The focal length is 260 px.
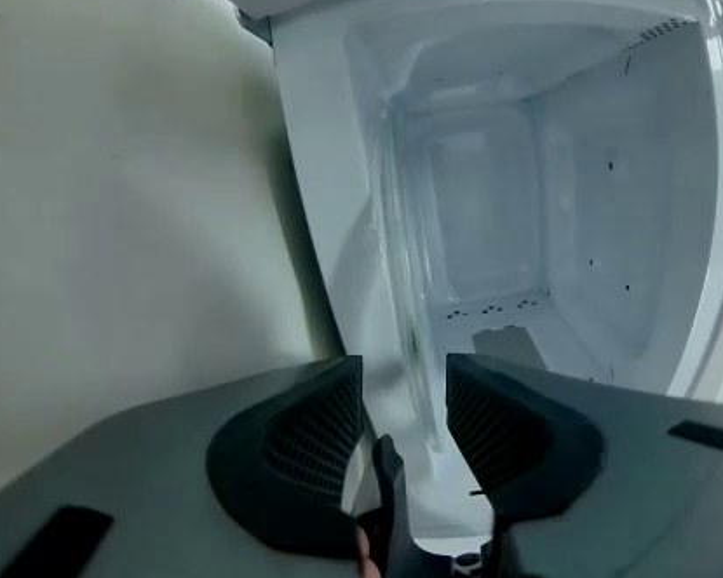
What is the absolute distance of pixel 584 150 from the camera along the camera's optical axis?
0.188 metres

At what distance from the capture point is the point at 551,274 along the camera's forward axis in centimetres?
32.1

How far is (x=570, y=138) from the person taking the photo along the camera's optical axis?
20.1 cm

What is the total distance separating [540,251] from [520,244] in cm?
3.6

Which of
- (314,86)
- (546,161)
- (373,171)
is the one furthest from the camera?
(546,161)

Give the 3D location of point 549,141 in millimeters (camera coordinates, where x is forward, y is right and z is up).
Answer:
(240, 233, 177)

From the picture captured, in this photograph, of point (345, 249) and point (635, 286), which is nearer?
point (345, 249)

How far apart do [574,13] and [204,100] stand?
0.166 m

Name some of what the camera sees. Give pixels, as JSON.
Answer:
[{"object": "clear glass turntable plate", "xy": [399, 291]}]

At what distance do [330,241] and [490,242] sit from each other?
0.308 meters

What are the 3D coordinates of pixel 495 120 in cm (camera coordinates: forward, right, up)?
(26.6, 17.2, 21.5)

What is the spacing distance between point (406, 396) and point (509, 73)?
240 millimetres

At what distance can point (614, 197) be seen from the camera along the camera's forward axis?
0.169m

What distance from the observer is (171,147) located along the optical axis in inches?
2.67

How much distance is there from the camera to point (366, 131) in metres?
0.103

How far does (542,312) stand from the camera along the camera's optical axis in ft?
1.053

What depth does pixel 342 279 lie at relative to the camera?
0.120 meters

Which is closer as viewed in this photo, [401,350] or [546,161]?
[401,350]
